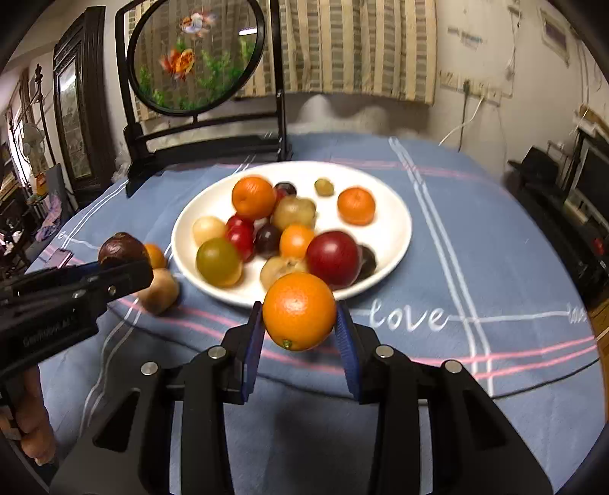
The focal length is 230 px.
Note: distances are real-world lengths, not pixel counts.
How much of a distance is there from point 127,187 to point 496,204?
70.1 cm

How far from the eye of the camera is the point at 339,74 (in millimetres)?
702

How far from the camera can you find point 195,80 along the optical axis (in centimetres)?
31.7

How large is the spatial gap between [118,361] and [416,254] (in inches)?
11.86

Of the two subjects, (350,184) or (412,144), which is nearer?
(350,184)

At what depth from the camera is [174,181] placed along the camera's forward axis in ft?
1.308

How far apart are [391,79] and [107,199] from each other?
93.0 centimetres

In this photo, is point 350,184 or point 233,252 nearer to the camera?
point 233,252

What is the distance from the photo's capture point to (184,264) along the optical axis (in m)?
0.186

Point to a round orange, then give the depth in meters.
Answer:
(300, 310), 0.099 meters

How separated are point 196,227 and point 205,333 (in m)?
0.101

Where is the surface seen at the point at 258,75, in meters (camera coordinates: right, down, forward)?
(-0.158, -0.640, 0.690)

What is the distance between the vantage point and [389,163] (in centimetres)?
36.8

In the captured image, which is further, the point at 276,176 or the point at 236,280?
the point at 276,176

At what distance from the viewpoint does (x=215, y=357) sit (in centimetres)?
7.1

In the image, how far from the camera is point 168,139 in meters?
1.071

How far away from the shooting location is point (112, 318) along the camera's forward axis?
16.7cm

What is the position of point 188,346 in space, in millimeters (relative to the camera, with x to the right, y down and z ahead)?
(-91, 79, 161)
